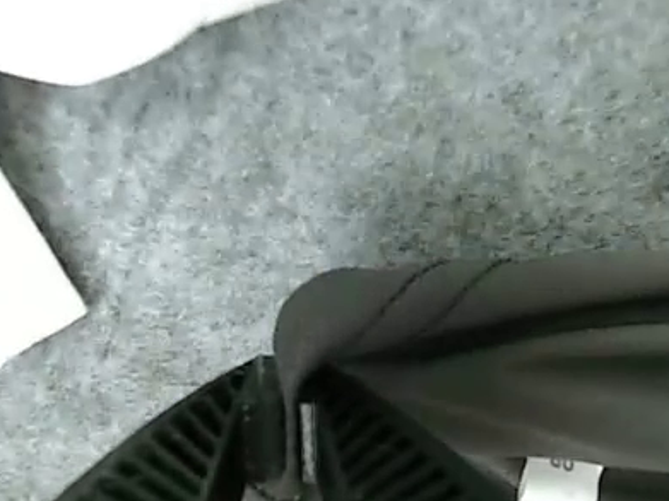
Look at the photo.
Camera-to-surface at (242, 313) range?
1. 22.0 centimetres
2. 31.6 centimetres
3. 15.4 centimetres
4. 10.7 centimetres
3
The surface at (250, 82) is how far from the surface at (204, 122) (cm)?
1.1 centimetres.
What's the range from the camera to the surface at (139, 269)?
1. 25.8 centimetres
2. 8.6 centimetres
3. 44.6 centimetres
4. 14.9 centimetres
4
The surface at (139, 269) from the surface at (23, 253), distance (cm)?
2.1 centimetres.
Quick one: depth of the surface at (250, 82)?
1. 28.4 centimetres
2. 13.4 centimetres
2
